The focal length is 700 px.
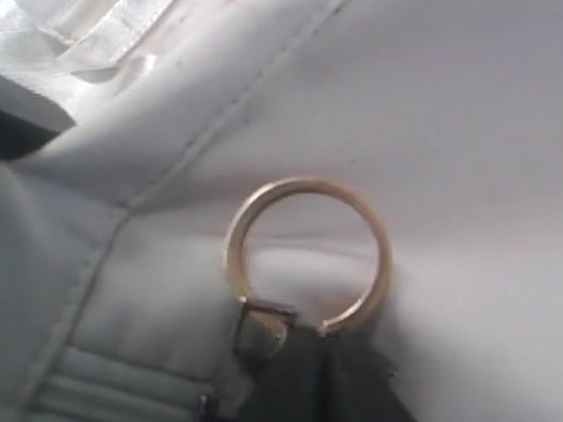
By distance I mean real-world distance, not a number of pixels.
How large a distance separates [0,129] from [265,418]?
0.074m

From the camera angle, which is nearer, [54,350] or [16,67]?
[54,350]

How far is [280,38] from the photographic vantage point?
0.142 metres

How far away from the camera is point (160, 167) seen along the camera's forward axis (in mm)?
137

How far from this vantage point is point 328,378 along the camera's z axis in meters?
0.098

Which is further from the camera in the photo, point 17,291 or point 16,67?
point 16,67

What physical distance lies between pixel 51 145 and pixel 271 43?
1.85 inches

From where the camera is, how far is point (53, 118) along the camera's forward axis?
0.142 m

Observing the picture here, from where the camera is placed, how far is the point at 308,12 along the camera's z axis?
0.143 meters

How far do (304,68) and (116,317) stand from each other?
6.2 centimetres

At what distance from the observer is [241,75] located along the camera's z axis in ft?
0.463

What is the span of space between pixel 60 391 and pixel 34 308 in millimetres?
15

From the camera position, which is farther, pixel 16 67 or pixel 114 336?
pixel 16 67

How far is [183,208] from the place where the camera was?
0.139m

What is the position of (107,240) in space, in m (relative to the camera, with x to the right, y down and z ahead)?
(-0.032, 0.005, 0.133)

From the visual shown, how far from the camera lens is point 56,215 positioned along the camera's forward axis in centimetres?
13.0

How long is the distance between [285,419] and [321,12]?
88mm

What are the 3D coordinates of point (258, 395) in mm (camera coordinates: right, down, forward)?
(-3, 24, 92)

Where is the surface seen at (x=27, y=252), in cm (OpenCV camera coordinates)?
(-4.4, 0.7, 12.6)

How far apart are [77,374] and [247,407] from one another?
4.6cm

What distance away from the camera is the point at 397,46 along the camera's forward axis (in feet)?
0.479
